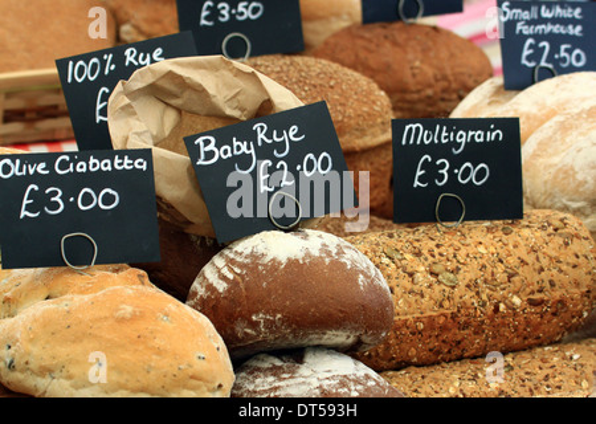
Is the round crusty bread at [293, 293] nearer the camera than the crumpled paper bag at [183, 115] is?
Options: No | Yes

Yes

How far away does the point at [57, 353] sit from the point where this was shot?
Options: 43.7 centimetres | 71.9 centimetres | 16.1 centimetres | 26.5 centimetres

71.9 centimetres

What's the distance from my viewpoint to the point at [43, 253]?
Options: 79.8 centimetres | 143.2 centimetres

79.8 centimetres

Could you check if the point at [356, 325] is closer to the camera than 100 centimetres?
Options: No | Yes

Yes

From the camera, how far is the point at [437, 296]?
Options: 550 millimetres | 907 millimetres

907 millimetres

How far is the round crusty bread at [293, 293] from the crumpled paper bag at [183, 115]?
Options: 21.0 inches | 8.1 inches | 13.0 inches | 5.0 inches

8.1 inches

